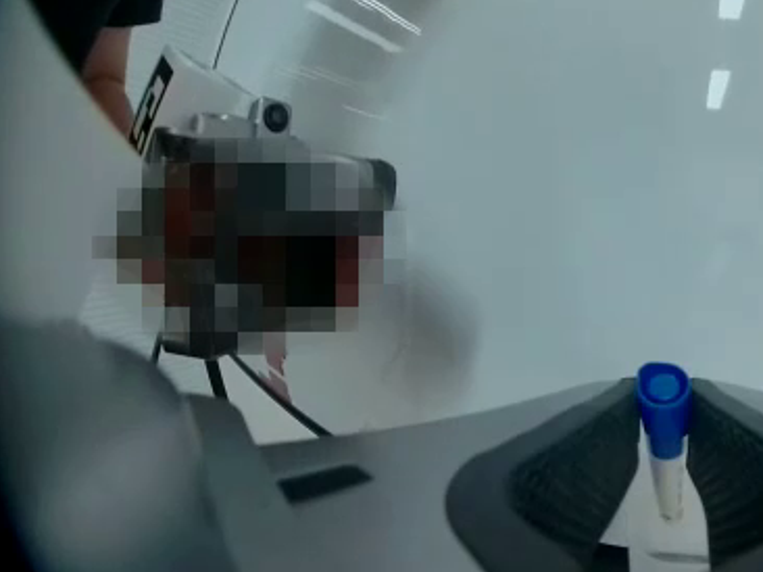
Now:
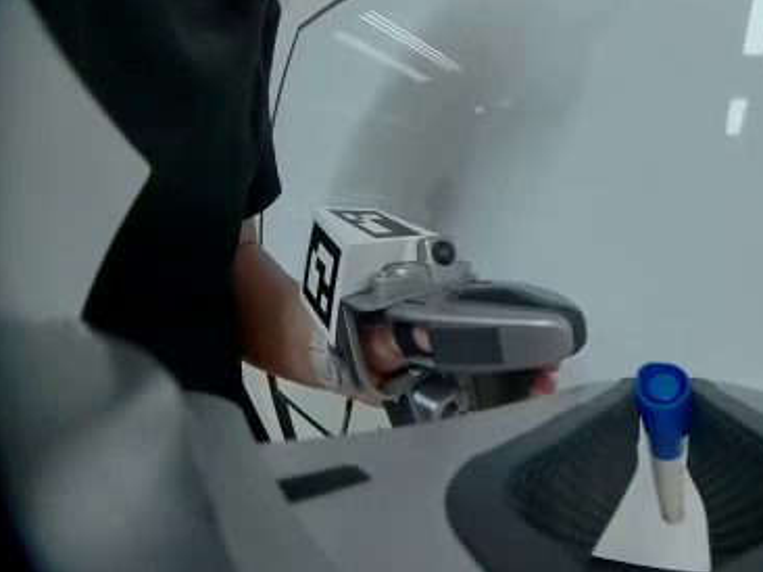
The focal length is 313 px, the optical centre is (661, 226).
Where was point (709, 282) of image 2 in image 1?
[533, 53]
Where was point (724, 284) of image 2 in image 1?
[550, 53]
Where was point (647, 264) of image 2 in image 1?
[467, 46]
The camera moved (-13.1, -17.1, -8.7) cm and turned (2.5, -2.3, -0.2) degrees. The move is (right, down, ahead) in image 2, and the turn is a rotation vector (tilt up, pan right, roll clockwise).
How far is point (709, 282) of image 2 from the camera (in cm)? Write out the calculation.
Same point in image 1: (533, 53)
Lens distortion: too large to triangulate
Depth by eye ≈ 29.9 cm
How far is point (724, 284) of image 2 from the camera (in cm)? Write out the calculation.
Same point in image 1: (550, 53)
Lens distortion: too large to triangulate
Depth by eye ≈ 29.7 cm
